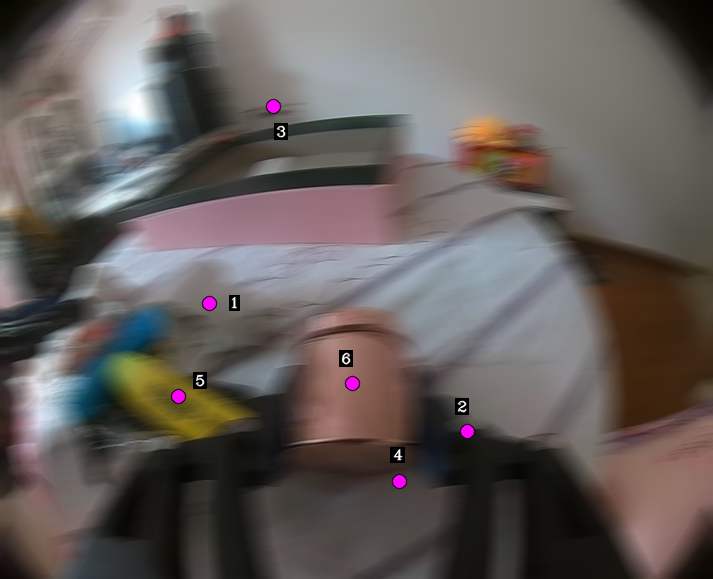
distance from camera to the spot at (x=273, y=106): 1017 mm
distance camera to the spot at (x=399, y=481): 86 mm
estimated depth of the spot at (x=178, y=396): 98 mm
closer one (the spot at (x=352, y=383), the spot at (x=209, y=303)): The spot at (x=352, y=383)
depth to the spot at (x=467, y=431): 69 mm
